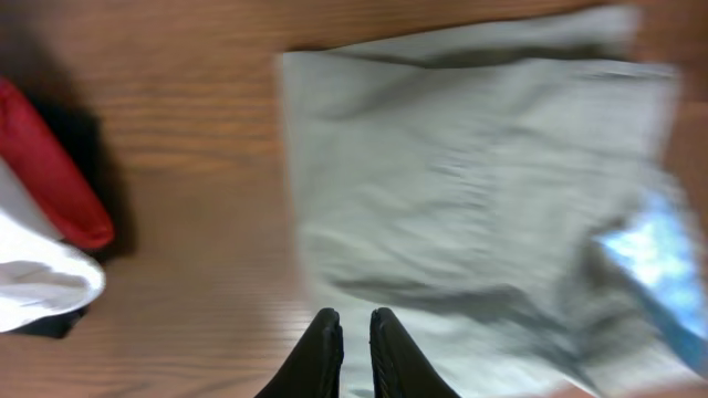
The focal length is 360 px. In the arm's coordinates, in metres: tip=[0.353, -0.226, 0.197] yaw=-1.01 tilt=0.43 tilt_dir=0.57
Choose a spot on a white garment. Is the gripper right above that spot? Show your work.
White garment: pixel (466, 165)
Going straight down, the gripper lands at: (355, 232)
Gap right in the image ≈ 0.091 m
Gap up in the image ≈ 0.058 m
Image right, in the arm's axes = (cos(yaw), sin(yaw)) = (cos(-1.01), sin(-1.01)) = (0.532, -0.847)
Image up, in the arm's axes = (-sin(yaw), cos(yaw)) = (0.847, 0.532)
Move = gap right × image right + gap up × image up = 0.091 × (0.532, -0.847) + 0.058 × (0.847, 0.532) = (0.098, -0.046) m
New position = tip + move = (0.353, -0.226) + (0.098, -0.046) = (0.451, -0.272) m
Distance to move = √(0.098² + (-0.046)²) = 0.108 m
Lined up (within 0.02 m)? 0.108 ≥ 0.02, so no
